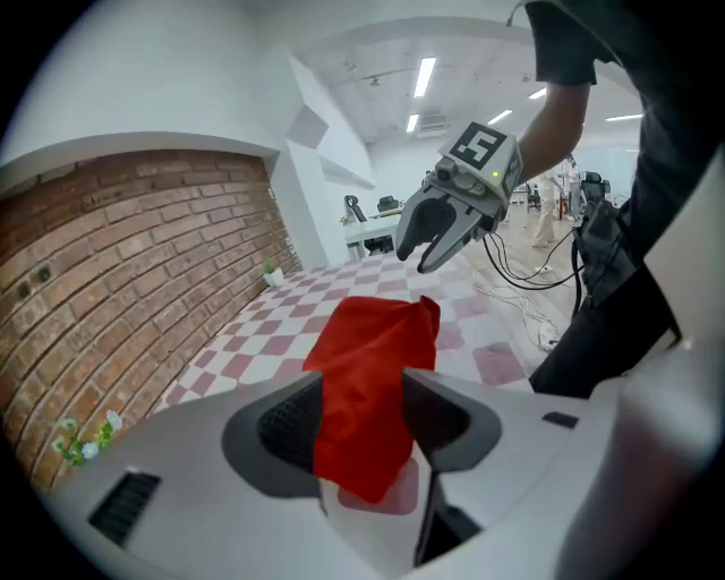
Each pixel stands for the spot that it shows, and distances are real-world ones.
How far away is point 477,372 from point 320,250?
39.54 inches

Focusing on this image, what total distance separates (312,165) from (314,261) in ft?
2.16

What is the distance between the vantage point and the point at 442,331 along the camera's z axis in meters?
0.29

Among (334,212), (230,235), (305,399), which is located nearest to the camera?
(305,399)

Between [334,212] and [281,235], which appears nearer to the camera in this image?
[281,235]

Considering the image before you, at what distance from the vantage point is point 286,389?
76mm

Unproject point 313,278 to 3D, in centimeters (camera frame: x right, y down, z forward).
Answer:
(-21.4, -4.7, 71.2)

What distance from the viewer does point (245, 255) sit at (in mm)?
674

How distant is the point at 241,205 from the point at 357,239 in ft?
3.15

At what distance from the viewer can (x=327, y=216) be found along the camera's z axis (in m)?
1.13

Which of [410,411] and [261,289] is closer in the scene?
[410,411]

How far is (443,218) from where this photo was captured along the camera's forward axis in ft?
0.71

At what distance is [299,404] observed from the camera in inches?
2.87

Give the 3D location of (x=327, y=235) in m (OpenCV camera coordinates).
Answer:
(-0.237, -0.361, 1.101)

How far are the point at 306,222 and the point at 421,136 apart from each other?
20.330 ft

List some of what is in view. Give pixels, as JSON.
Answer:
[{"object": "brick wall", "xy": [124, 262]}]

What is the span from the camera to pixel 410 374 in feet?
0.34

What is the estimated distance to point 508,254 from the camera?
2.00 m
